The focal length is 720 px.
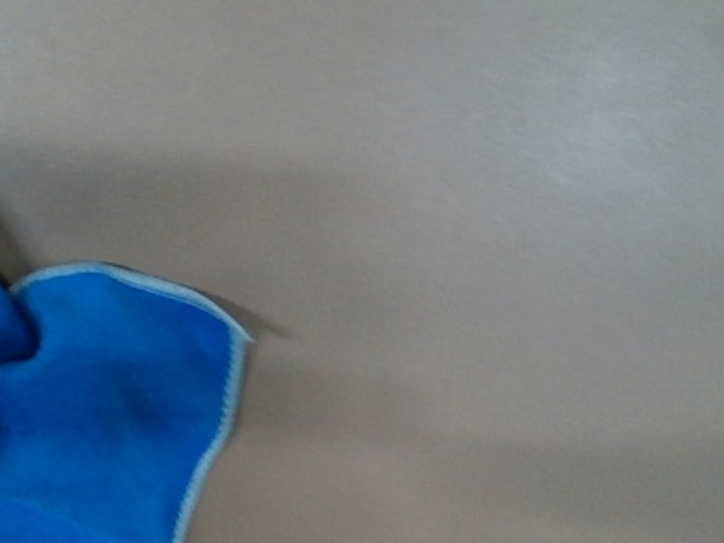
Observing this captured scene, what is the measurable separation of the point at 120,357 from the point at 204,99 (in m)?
0.109

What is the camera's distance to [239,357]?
0.303 metres

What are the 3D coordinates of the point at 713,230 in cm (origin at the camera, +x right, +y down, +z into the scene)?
(13.9, -1.6, 30.2)

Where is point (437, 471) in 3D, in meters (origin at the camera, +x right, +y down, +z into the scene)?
(0.033, 0.088, 0.317)

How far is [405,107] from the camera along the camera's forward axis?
0.292 m

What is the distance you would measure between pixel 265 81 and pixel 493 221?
107 millimetres

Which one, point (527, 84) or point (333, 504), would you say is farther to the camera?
point (333, 504)

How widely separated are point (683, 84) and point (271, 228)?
169mm

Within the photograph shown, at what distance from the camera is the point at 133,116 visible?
0.954ft

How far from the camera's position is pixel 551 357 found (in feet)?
1.014

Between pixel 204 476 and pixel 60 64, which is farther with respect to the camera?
pixel 204 476

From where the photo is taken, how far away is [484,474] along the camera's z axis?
0.317 metres

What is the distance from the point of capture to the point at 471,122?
0.963 feet

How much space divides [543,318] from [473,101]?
0.304 feet

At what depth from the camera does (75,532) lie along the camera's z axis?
0.312 meters

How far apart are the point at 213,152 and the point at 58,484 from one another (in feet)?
0.487

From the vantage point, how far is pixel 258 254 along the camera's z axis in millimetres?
301

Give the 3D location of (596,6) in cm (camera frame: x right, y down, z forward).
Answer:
(8.8, -10.0, 28.8)

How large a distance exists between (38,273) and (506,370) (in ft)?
0.663

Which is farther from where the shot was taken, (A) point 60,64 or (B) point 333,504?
(B) point 333,504

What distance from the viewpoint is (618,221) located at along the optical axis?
30.0cm
